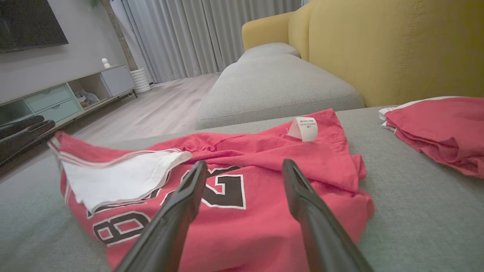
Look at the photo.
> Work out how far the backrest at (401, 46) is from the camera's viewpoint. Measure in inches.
16.6 in or so.
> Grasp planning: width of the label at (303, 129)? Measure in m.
It's about 0.035 m across.
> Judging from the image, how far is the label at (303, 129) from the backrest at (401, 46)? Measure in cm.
Just about 42.2 cm.
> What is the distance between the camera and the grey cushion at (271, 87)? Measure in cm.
Approximately 63.2 cm.
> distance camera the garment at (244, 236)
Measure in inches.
About 4.8 in from the camera.
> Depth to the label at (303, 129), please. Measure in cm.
Estimated at 22.4 cm.
